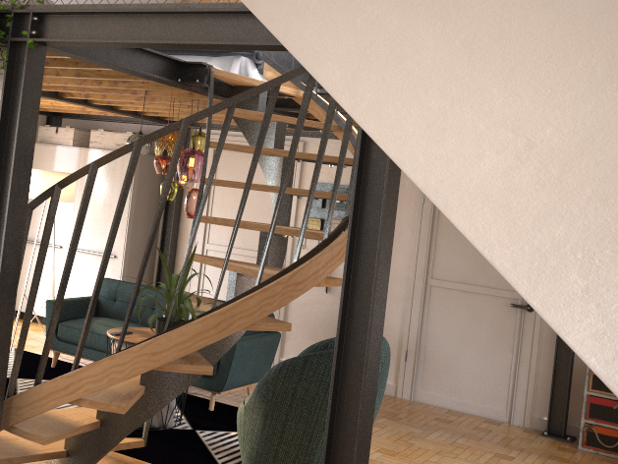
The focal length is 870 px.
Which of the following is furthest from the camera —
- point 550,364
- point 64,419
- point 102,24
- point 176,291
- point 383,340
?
point 550,364

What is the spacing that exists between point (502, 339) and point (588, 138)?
6880mm

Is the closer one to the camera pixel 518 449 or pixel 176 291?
pixel 176 291

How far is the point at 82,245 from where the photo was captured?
30.5ft

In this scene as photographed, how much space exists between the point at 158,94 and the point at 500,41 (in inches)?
213

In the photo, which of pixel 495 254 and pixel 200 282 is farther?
pixel 200 282

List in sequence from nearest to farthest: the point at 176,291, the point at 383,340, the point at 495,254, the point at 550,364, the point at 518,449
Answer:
the point at 495,254 → the point at 176,291 → the point at 383,340 → the point at 518,449 → the point at 550,364

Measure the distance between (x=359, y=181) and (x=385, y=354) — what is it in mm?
2143

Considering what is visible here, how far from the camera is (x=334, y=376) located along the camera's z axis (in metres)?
3.37

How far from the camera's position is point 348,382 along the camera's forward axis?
3404 mm

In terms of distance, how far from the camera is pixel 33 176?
7.93 meters

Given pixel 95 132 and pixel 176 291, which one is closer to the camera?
pixel 176 291

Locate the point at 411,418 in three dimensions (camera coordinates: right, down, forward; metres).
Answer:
(0.85, 1.56, 7.58)

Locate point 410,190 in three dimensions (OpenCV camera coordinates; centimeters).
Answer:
(95, -40, 832)

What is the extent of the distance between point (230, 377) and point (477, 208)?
18.6 ft

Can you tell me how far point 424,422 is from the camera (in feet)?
24.6

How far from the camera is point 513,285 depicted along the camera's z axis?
131 centimetres

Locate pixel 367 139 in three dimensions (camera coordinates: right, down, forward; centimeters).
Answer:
(23, -36, 338)

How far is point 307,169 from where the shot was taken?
878cm

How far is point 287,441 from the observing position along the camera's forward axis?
202 inches

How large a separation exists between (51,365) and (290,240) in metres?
2.63

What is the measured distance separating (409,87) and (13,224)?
321 centimetres

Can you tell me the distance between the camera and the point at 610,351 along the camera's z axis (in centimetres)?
126
